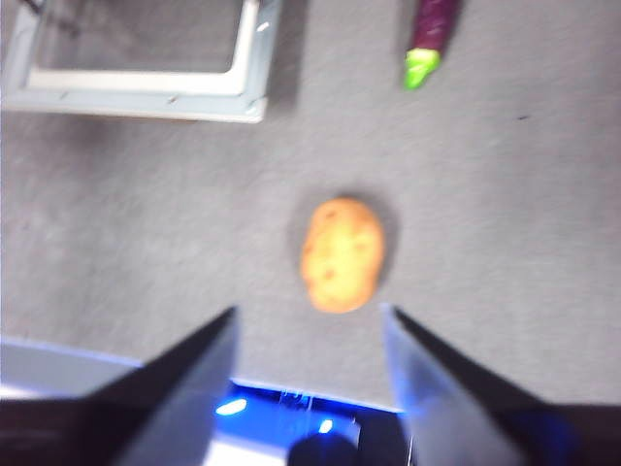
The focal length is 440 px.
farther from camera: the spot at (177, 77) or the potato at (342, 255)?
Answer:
the spot at (177, 77)
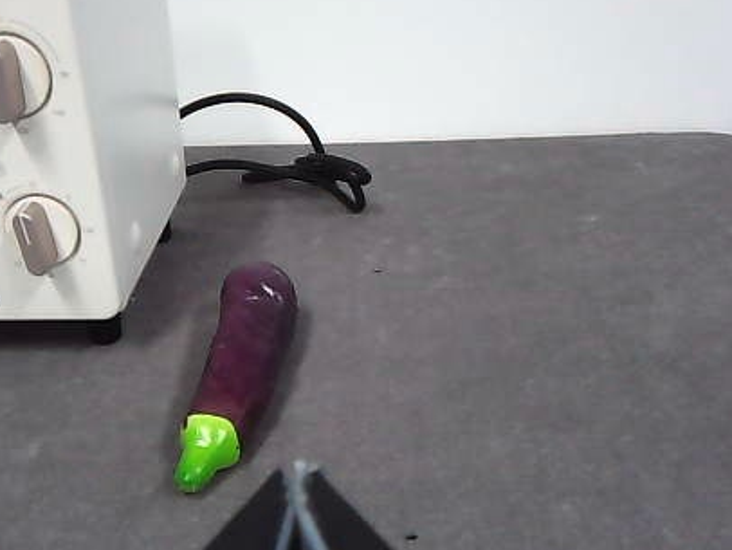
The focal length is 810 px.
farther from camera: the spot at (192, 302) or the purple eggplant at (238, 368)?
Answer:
the spot at (192, 302)
